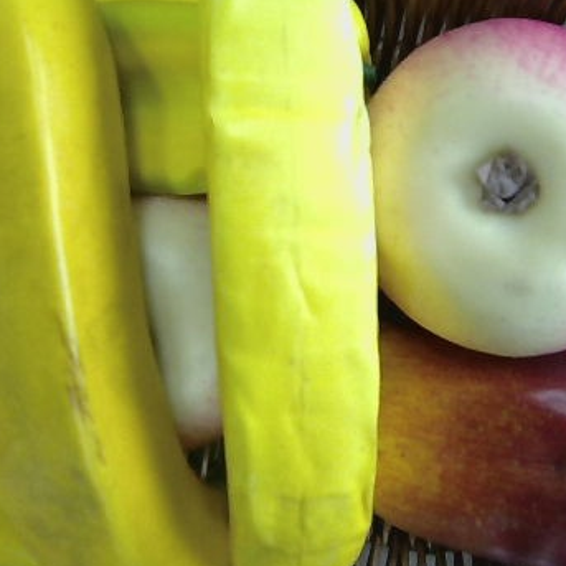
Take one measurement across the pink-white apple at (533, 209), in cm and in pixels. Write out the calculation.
Physical size ≈ 7.5 cm
Endpoints: (522, 20), (542, 351)
Size in pixels = √((542 - 522)² + (351 - 20)²) = 332 px
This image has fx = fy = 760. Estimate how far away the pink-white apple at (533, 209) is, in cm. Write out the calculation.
Depth = focal length × physical size / size in pixels = 760 × 7.5 / 332 = 17.2 cm
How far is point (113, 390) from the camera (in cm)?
16.1
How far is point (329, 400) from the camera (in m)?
0.155
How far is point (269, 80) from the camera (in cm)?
14.9
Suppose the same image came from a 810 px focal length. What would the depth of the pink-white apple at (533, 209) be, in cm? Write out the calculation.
Depth = focal length × physical size / size in pixels = 810 × 7.5 / 332 = 18.3 cm
